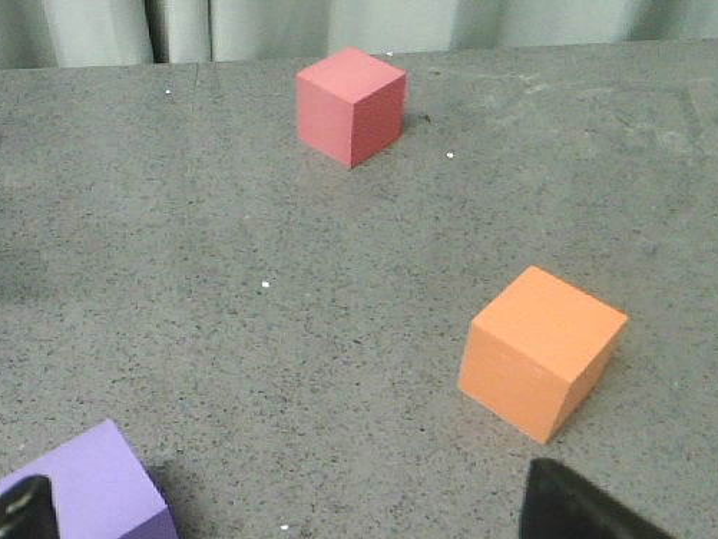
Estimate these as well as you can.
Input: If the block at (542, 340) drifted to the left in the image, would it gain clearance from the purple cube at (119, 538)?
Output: no
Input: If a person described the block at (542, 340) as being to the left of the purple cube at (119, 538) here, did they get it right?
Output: no
